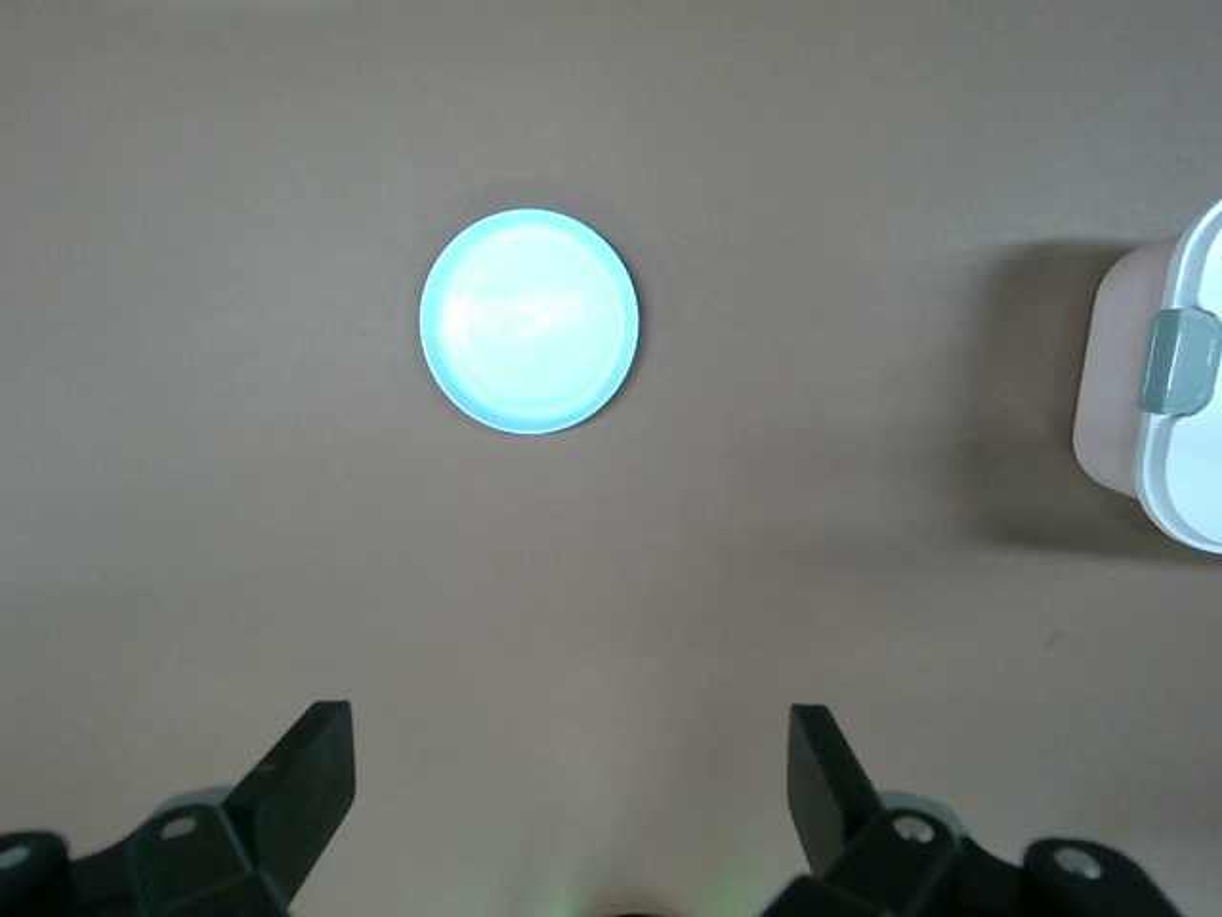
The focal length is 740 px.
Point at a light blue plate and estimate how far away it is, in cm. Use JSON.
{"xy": [527, 304], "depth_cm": 62.8}
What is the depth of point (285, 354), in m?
0.657
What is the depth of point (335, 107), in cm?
62.4
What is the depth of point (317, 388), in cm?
65.9
